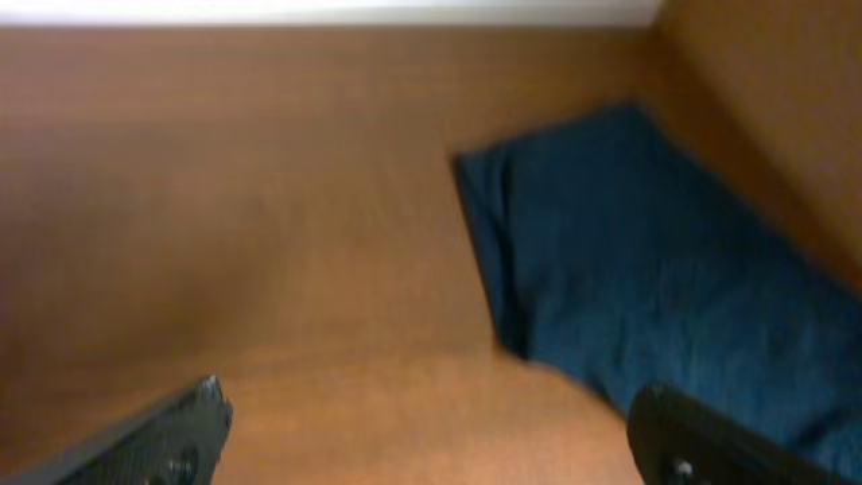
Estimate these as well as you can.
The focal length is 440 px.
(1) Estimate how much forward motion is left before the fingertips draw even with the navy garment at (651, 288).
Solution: About 0.262 metres.
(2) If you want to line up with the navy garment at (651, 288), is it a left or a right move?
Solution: Right.
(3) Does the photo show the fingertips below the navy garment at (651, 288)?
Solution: Yes.
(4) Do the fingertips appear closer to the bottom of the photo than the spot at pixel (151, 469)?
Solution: No.
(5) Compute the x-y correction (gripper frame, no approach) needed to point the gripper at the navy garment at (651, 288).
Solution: 0.196 metres right, then 0.127 metres down.
